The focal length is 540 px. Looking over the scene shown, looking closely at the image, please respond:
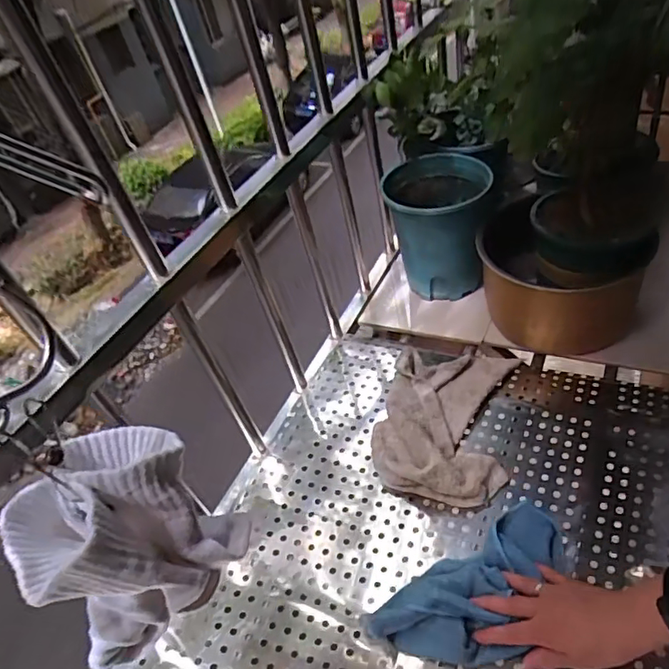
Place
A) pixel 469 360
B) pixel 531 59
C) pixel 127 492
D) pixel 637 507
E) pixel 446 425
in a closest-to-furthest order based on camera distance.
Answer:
1. pixel 127 492
2. pixel 531 59
3. pixel 637 507
4. pixel 446 425
5. pixel 469 360

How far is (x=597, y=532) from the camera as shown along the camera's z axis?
20.87 inches

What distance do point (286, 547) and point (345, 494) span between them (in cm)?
9.0

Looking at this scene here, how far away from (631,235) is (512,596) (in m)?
0.47

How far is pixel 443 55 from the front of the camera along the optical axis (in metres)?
0.99

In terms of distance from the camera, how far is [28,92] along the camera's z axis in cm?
44.1

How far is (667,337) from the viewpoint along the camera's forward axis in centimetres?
68.1

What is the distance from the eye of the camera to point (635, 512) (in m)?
0.53

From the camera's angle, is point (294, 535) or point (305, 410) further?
point (305, 410)

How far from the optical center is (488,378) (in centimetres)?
69.1

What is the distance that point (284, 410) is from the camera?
75.8 centimetres

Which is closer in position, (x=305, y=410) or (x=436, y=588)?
(x=436, y=588)

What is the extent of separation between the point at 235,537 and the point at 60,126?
321mm

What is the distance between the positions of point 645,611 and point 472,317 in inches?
20.36

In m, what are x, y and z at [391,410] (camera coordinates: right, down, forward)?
(0.075, 0.100, 0.678)

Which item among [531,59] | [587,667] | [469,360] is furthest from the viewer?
[469,360]

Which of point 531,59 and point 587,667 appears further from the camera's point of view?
point 531,59

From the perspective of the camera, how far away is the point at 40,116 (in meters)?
0.45

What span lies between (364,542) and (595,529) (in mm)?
261

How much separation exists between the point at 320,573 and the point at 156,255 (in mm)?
359

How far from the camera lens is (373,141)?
859 mm

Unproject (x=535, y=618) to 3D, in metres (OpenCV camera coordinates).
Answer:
(0.185, 0.265, 0.446)

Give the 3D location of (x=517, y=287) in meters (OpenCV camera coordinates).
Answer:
(0.232, -0.057, 0.657)
